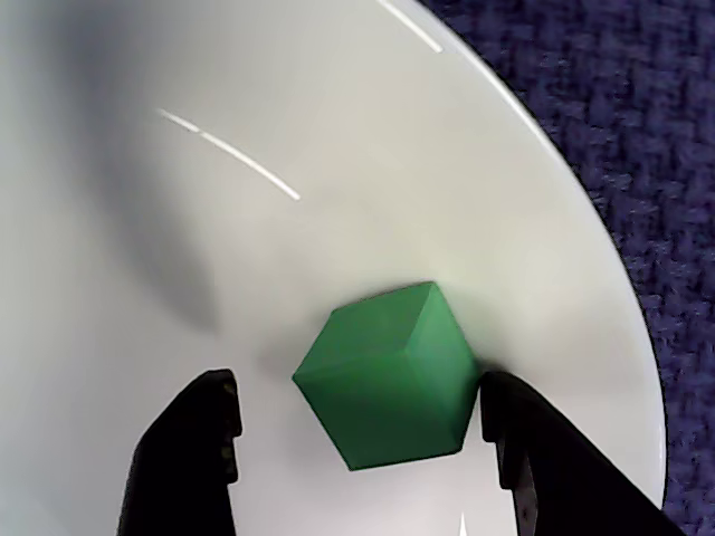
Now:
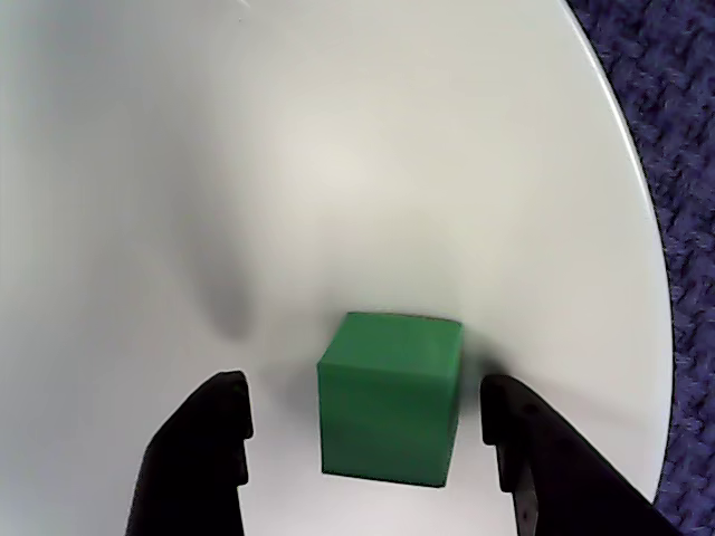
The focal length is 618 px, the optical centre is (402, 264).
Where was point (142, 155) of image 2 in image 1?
[88, 237]
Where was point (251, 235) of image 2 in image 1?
[197, 270]
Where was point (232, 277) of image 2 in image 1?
[197, 313]
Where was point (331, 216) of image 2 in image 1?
[255, 229]
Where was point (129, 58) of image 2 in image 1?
[47, 161]
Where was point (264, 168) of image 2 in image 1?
[184, 209]
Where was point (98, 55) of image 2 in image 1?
[24, 168]
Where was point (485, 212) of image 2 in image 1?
[389, 174]
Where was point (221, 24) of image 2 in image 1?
[104, 102]
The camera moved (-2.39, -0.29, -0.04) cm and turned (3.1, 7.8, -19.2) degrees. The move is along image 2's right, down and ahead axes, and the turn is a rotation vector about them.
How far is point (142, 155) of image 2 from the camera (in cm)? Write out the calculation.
Match in image 1: (88, 237)
Lens distortion: too large to triangulate
Estimated depth: about 9.2 cm
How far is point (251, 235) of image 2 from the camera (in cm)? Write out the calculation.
Match in image 1: (197, 270)
Lens distortion: too large to triangulate
Estimated depth: about 9.7 cm
